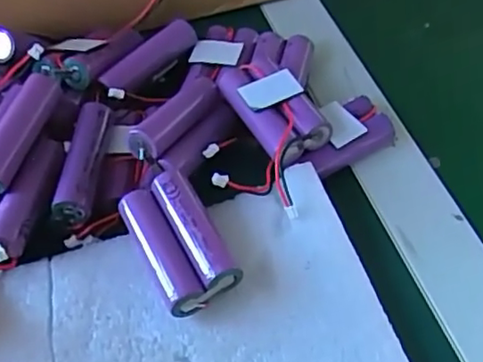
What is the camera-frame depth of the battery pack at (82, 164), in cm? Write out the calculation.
Opposite edges: (101, 103), (65, 227)
Actual span parallel to the image plane ~ 6.7 cm
Apparent span = sqrt((101 - 65)**2 + (227 - 103)**2) = 129 px
Focal length ~ 600 px
Distance = focal length * actual span / apparent span = 600 * 6.7 / 129 = 31.2 cm
